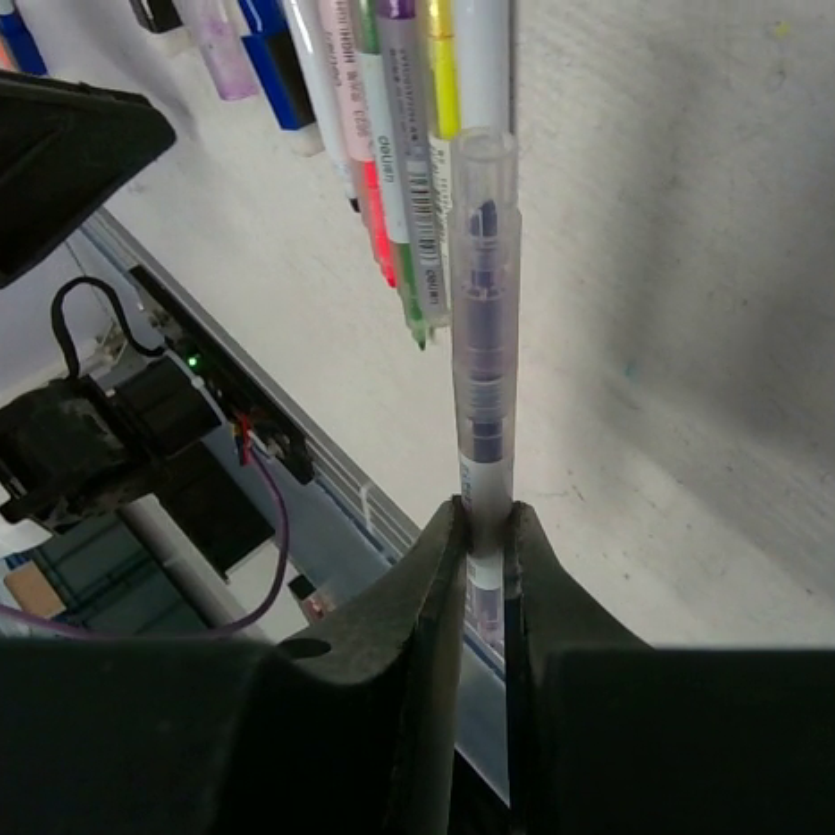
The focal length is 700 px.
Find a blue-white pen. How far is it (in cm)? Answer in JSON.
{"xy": [485, 177], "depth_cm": 9.3}
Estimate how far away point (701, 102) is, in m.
0.106
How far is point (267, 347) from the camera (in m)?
0.379
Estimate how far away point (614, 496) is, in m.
0.200
